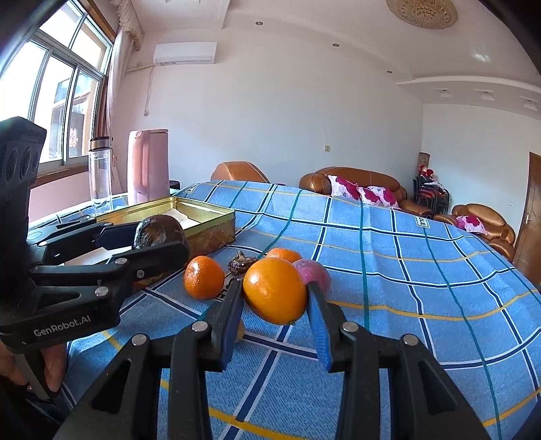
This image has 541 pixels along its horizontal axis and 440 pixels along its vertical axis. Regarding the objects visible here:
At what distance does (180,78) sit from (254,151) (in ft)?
4.687

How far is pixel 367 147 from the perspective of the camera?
3.002 metres

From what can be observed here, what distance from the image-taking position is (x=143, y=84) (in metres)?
1.699

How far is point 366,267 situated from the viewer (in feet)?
0.960

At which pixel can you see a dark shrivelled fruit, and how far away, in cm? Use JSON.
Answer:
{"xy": [241, 261], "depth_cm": 24.6}

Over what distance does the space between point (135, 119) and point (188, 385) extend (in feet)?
9.416

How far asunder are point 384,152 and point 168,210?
12.343 ft

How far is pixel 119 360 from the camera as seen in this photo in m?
0.049

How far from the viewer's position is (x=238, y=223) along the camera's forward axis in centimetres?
44.0

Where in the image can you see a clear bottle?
(100,172)

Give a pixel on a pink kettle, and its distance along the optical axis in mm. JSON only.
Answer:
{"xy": [148, 162], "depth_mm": 457}

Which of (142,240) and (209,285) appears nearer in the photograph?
(142,240)

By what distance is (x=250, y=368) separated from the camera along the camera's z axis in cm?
13.6

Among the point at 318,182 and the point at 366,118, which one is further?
the point at 366,118

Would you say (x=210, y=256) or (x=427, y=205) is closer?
(x=210, y=256)

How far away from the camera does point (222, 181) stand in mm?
575

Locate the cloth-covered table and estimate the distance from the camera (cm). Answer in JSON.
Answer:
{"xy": [422, 270], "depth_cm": 28.1}

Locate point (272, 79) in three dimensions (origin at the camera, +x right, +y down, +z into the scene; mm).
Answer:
(-13, -2036, 2213)

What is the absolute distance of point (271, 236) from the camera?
38.7 cm

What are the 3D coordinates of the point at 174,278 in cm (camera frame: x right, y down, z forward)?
(-12.3, 5.6, 23.6)

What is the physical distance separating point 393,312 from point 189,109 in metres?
2.737
